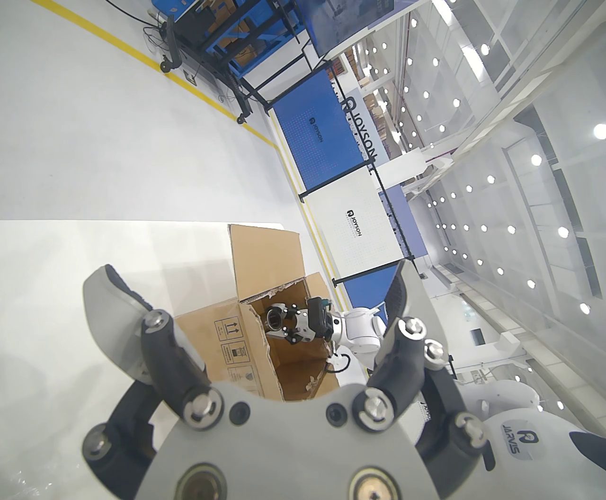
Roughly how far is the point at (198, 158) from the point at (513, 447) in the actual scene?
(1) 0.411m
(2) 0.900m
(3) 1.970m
(3)
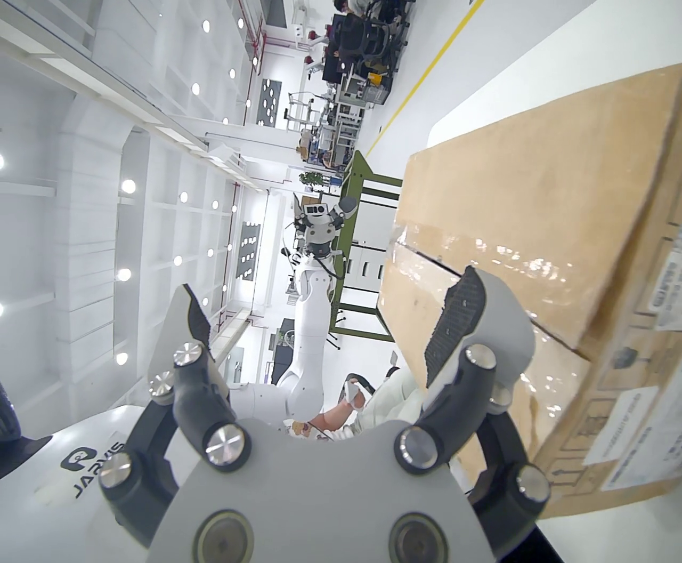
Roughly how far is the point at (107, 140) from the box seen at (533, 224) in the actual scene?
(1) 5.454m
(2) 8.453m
(1)
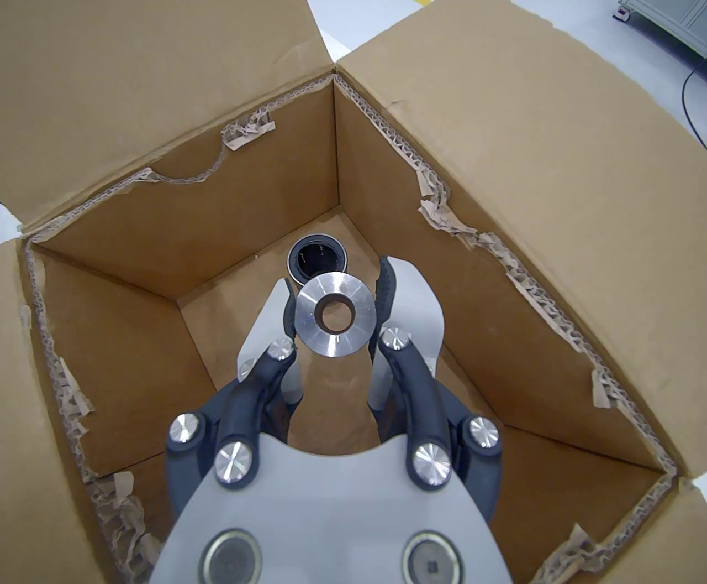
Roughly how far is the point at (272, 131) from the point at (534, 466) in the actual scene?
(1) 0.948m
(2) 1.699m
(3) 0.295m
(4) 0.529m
(3)
